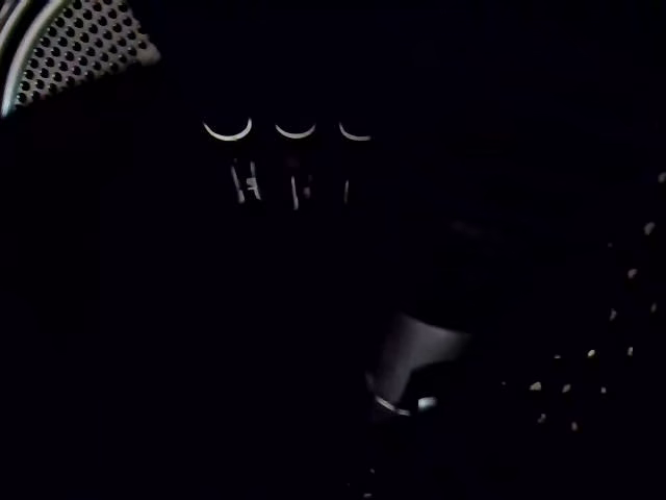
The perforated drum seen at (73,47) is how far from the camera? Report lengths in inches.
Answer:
In this image, the depth of the perforated drum seen at (73,47) is roughly 13.9 in.
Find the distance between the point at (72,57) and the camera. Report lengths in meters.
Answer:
In camera coordinates, the point at (72,57) has a depth of 0.355 m.
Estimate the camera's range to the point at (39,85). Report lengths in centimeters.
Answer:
The range from the camera to the point at (39,85) is 35.5 cm.
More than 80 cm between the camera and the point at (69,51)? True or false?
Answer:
false
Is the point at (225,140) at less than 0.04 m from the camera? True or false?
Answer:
false
